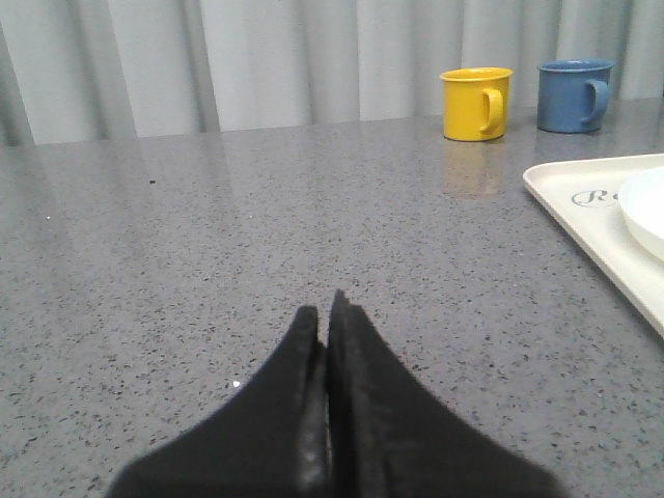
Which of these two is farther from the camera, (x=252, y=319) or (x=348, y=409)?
(x=252, y=319)

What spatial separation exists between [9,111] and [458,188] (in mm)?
638

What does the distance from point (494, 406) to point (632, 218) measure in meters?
0.164

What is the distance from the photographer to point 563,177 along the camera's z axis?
420mm

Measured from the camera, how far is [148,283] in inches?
12.70

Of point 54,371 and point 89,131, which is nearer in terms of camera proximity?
point 54,371

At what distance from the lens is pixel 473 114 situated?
1.776 feet

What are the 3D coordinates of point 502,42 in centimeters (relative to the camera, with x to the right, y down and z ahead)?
(21.8, -23.6, 65.8)

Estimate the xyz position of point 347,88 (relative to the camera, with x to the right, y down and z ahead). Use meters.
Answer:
(0.019, -0.187, 0.695)

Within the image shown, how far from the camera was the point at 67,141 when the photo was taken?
716mm

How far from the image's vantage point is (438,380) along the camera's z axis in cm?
21.9

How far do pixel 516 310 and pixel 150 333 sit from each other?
191 millimetres

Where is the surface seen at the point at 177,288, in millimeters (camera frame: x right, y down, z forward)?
(-95, 39, 312)

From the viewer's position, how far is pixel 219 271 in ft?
1.078

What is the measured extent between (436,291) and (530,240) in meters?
0.088

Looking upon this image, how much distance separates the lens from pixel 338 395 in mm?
92

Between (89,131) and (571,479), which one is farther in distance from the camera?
(89,131)

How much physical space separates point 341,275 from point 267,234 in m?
0.088

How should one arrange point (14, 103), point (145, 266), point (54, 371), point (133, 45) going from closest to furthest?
point (54, 371)
point (145, 266)
point (133, 45)
point (14, 103)

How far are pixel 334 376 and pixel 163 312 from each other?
21.4 centimetres

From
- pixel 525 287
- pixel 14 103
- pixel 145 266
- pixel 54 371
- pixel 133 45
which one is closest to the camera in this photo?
pixel 54 371

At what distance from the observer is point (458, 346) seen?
239mm

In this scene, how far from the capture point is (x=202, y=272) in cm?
32.9
